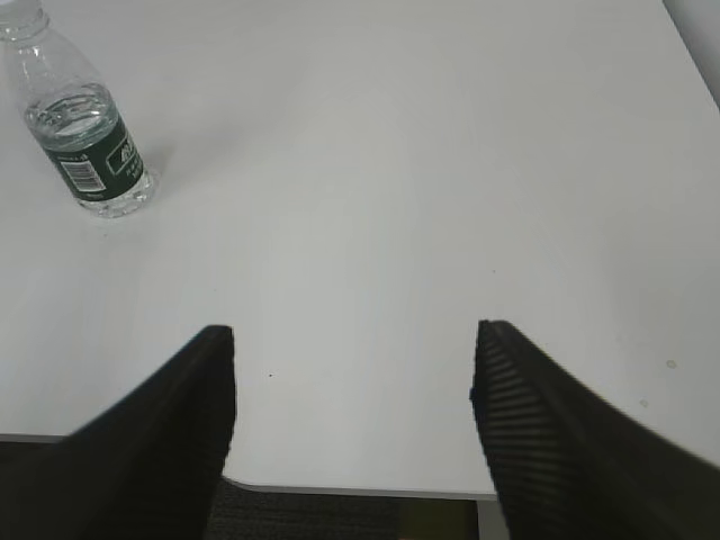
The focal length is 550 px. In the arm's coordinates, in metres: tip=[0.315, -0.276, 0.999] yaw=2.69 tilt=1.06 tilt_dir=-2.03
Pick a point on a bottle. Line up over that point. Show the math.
Bottle: at (69, 109)
Going straight down, the gripper lands: below the image
Error right in the image ~ -0.187 m
Error up in the image ~ 0.252 m
Image right, in the arm's axes = (cos(yaw), sin(yaw)) = (cos(2.69), sin(2.69)) = (-0.900, 0.436)
Image up, in the arm's axes = (-sin(yaw), cos(yaw)) = (-0.436, -0.900)
Move = error right * image right + error up * image up = -0.187 * (-0.900, 0.436) + 0.252 * (-0.436, -0.900) = (0.058, -0.308) m
New position = tip + move = (0.315, -0.276) + (0.058, -0.308) = (0.373, -0.584) m
Distance to move = sqrt(0.058**2 + (-0.308)**2) = 0.313 m
Lined up before the move (within 0.02 m)? 0.313 >= 0.02, so no
